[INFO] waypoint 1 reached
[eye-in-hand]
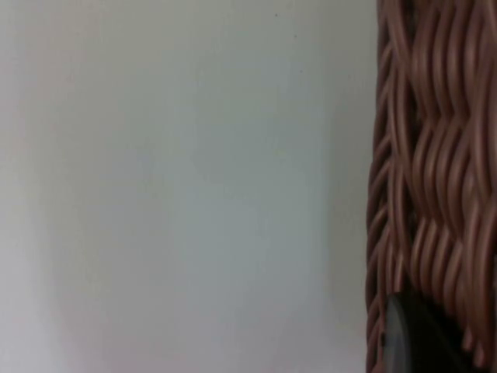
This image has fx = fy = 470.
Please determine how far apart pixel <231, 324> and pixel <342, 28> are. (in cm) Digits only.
18.5

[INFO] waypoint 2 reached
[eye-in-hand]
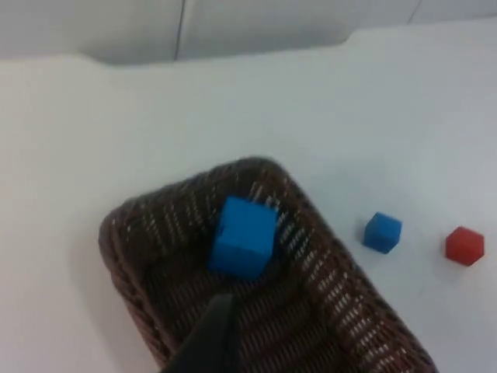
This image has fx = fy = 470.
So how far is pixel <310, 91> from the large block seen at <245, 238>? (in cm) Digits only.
31.0

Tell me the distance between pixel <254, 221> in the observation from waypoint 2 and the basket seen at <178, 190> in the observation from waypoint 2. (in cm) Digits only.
7.3

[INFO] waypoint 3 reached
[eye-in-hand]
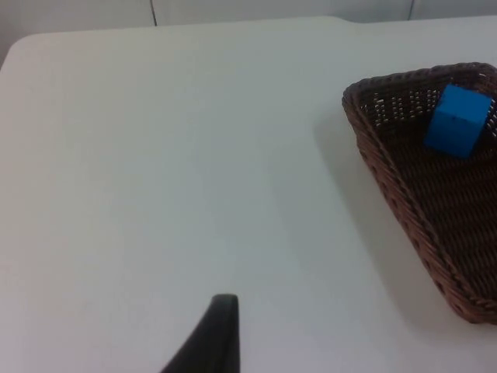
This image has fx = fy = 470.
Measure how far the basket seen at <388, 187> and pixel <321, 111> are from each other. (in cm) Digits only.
18.4

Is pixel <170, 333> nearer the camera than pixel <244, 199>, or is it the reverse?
pixel <170, 333>

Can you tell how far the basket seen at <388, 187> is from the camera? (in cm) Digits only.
45.1

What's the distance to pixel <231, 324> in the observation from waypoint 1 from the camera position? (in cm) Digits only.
28.3

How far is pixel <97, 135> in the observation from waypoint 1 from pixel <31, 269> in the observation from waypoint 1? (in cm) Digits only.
7.1

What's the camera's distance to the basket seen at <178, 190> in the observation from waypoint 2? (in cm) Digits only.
42.3

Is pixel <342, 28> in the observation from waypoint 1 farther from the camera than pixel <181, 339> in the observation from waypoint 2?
no

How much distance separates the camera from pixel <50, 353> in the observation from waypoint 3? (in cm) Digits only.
40.4

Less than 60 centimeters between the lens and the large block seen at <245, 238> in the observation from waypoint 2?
yes

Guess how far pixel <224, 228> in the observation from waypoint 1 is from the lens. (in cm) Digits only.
26.9

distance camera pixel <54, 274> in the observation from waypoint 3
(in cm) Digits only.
45.3

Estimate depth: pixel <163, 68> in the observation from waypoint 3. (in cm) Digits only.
66.5

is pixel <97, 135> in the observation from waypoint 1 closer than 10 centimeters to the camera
no

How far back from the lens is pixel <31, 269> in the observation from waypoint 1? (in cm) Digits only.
23.0

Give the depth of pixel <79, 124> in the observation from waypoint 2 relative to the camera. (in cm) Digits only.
52.0

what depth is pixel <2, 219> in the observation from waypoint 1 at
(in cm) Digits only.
22.1

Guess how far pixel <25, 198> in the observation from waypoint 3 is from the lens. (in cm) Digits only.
51.5

